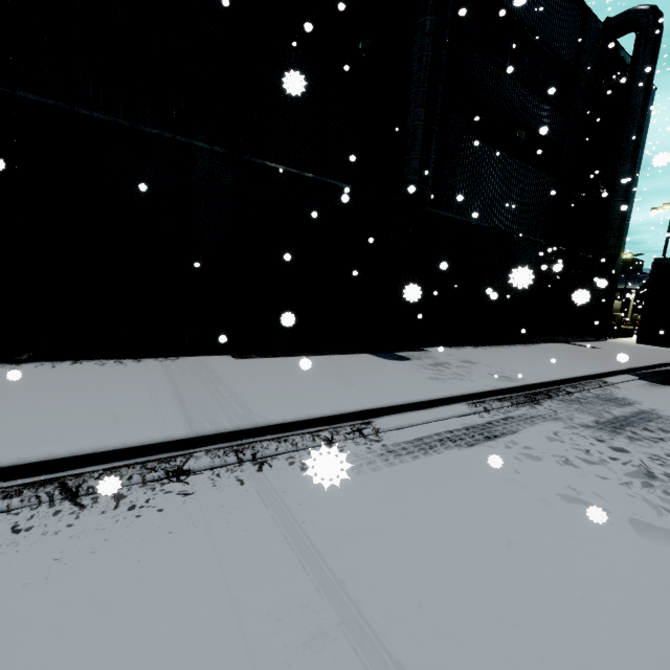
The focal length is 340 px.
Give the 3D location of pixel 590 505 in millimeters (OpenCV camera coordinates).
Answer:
(2903, 1929, 3799)

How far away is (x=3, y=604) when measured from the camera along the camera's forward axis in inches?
85.0

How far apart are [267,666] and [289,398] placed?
154 inches

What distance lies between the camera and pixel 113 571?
2463mm

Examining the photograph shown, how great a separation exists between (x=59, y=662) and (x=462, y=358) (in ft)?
35.5

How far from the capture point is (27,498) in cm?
304

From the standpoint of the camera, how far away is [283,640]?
82.2 inches

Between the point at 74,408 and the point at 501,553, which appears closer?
the point at 501,553

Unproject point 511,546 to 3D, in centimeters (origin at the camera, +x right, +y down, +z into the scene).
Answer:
(161, 193, 305)

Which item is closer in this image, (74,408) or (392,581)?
(392,581)

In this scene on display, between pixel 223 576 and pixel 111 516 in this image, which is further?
pixel 111 516

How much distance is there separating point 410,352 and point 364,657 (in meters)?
9.74

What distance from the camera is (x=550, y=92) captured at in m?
6.12

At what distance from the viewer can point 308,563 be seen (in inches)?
105

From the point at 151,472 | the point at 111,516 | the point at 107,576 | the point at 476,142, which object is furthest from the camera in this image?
the point at 476,142

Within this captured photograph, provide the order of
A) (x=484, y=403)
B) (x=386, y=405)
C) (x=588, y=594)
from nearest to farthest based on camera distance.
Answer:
(x=588, y=594) → (x=386, y=405) → (x=484, y=403)

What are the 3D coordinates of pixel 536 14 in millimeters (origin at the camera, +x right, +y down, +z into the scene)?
(7961, -12676, 13234)

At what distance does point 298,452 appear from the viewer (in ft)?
14.6

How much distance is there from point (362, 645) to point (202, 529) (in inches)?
63.2

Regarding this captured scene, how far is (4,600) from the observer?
219 centimetres

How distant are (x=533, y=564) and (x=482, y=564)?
45cm

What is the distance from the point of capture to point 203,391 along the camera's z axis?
5762 mm

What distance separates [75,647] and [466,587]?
8.55ft
